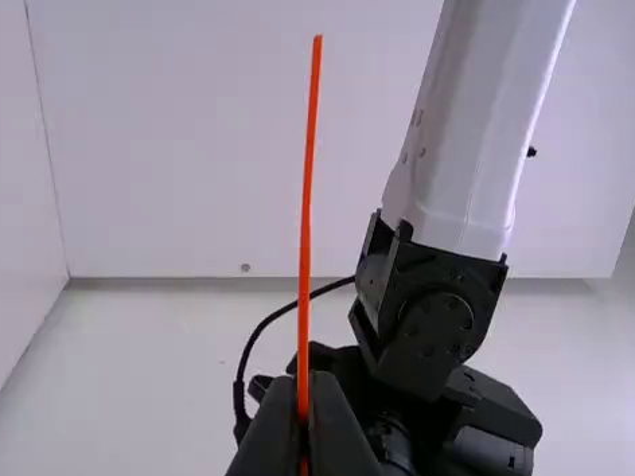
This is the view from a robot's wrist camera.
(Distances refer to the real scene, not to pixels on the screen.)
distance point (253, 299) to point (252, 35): 17.4 inches
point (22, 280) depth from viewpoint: 28.2 inches
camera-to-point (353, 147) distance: 33.1 inches
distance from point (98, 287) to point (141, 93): 14.1 inches
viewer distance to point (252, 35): 29.2 inches
